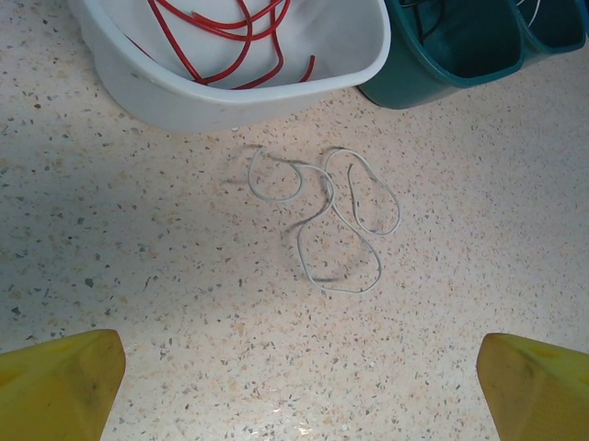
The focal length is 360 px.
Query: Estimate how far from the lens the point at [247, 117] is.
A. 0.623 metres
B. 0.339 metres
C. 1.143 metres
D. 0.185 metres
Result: D.
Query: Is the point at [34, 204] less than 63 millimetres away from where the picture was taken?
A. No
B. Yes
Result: A.
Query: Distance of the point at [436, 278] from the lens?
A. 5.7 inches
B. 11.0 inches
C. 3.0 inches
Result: B.
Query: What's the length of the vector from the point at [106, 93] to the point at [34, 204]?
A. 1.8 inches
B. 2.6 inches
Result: B.
